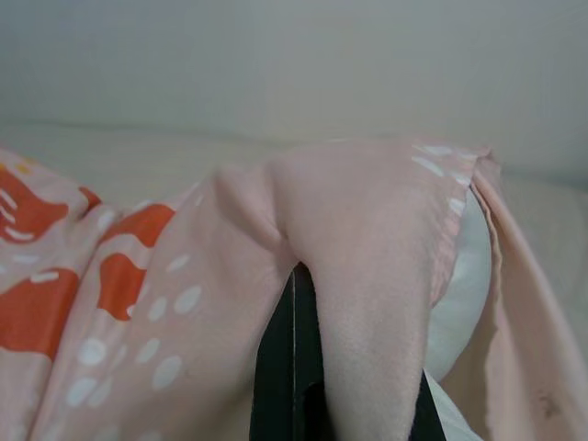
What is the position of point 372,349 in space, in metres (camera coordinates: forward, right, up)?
(0.068, 0.014, -0.025)

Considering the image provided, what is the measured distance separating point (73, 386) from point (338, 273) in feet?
0.388

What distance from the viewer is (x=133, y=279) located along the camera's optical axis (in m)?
0.164

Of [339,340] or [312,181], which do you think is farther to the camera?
[312,181]

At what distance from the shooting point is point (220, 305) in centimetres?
12.0

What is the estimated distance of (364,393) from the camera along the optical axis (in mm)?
63

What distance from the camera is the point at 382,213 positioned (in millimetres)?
100

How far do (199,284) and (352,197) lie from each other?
0.065 m

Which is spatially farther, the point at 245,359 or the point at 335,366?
the point at 245,359

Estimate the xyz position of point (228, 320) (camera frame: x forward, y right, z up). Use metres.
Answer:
(0.113, -0.020, -0.032)

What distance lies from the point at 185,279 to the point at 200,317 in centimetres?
2.6

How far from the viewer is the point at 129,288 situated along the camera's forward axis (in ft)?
0.529

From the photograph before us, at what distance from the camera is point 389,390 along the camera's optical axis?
0.206 feet

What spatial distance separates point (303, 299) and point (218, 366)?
0.044 metres

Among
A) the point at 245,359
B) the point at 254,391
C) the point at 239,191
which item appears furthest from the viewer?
the point at 239,191

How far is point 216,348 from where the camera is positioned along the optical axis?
0.108 meters

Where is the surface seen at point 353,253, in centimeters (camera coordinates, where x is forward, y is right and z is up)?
(8.5, 1.3, -0.9)

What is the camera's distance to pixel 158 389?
4.42 inches

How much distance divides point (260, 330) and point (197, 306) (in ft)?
0.119

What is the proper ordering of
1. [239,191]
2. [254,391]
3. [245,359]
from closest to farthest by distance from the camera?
[254,391], [245,359], [239,191]

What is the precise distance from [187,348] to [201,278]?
0.028m

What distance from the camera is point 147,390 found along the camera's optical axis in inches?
4.52

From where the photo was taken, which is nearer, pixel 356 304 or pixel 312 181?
pixel 356 304
